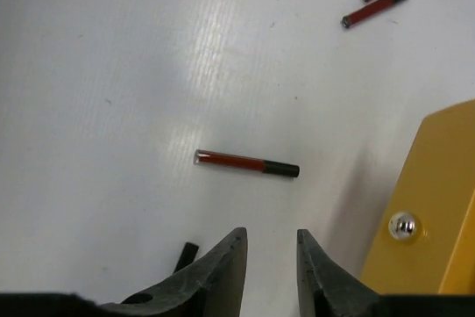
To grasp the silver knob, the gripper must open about 1.9 centimeters.
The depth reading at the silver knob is 24.0 centimeters.
